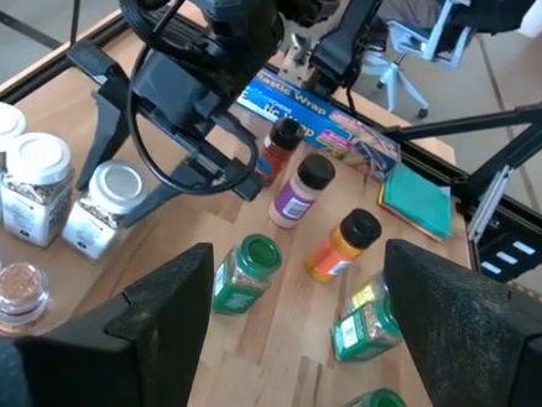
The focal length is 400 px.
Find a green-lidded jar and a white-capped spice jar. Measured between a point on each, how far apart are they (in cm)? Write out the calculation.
Green-lidded jar: at (251, 262), depth ≈ 37.9 cm
White-capped spice jar: at (95, 233), depth ≈ 34.3 cm
Difference in the image plane ≈ 13.7 cm
Depth difference = 37.9 - 34.3 = 3.6 cm
Straight-line distance = sqrt(difference in the image plane^2 + depth difference^2) = sqrt(13.7^2 + 3.6^2) = 14.2 cm
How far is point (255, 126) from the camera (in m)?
0.699
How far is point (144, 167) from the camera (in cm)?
47.9
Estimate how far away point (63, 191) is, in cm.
33.6
